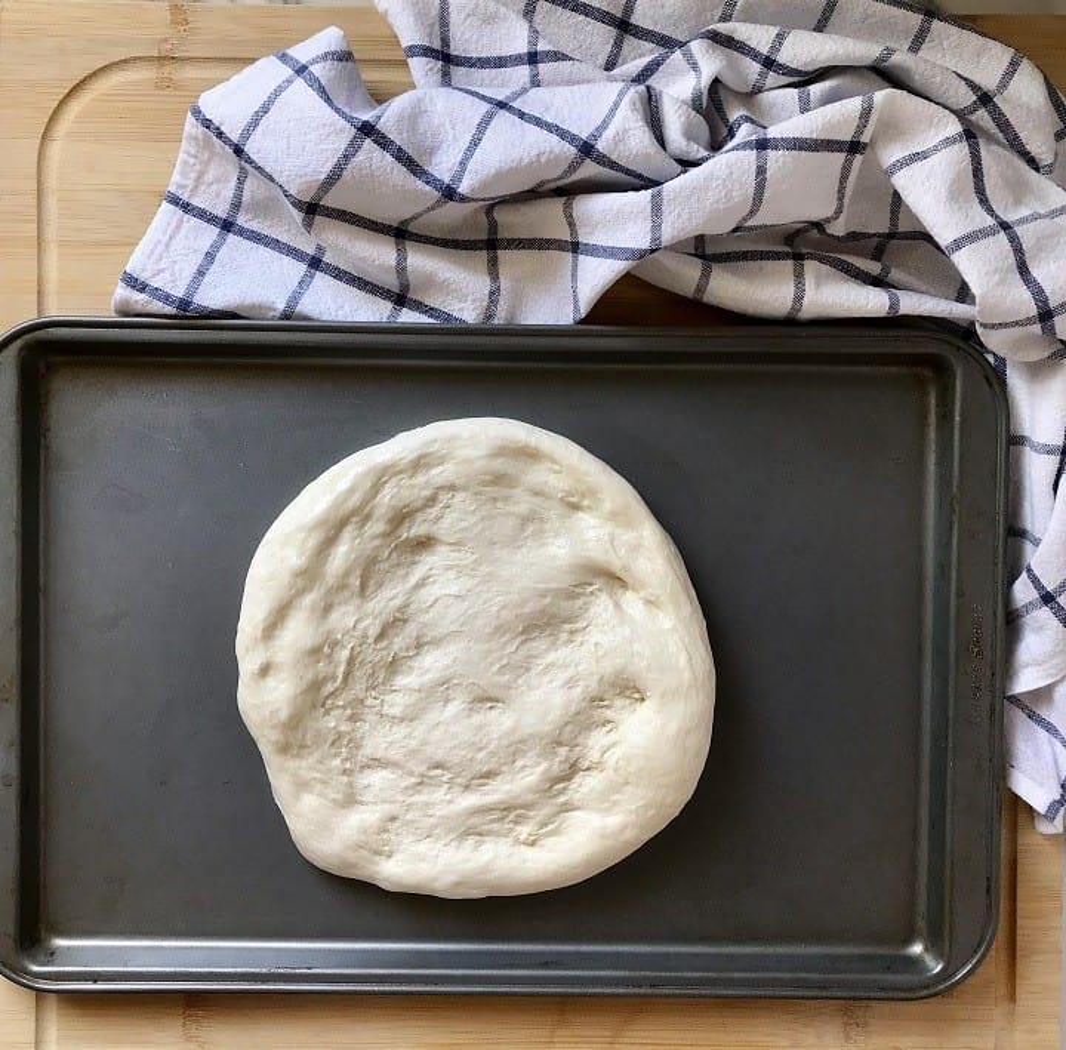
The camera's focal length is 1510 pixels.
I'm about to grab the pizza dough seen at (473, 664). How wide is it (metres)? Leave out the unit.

0.210

